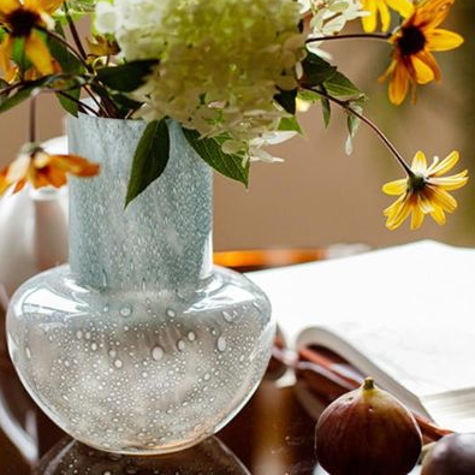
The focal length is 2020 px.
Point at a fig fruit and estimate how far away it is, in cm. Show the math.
Pixel: (367, 434)
Edge pixels: (315, 431), (420, 438)
Span in pixels = √((420 - 315)² + (438 - 431)²) = 105 px
Physical span ≈ 5.7 cm
Distance from the camera = focal length · physical span / span in pixels = 2020 · 5.7 / 105 = 109.7 cm
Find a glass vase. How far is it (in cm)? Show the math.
Pixel: (140, 307)
Edge pixels: (128, 122), (147, 451)
Span in pixels = √((147 - 128)² + (451 - 122)²) = 330 px
Physical span ≈ 18.2 cm
Distance from the camera = focal length · physical span / span in pixels = 2020 · 18.2 / 330 = 111.4 cm
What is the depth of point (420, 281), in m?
1.418
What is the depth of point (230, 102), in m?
1.020
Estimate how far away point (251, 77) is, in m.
1.010
